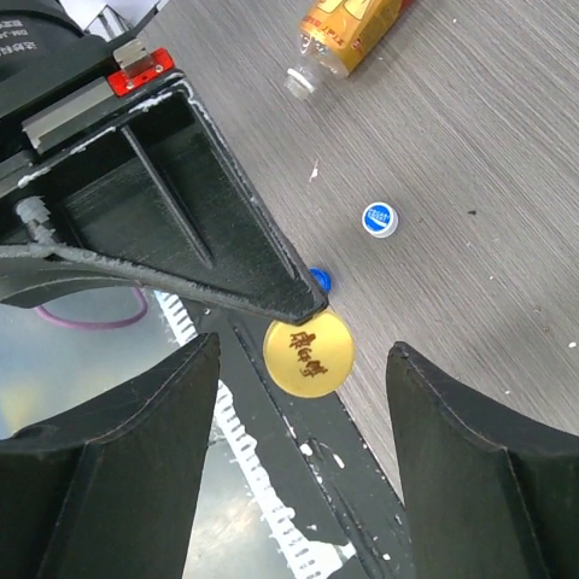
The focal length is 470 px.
Q: Pulled directly away from the camera, would the bottle at 340,30 lead the way ahead of the yellow cap at 309,356?
A: yes
Q: With two side-by-side cameras at this spot, which would have the bigger pixel offset between views: the yellow cap at 309,356 or the bottle at 340,30?
A: the yellow cap
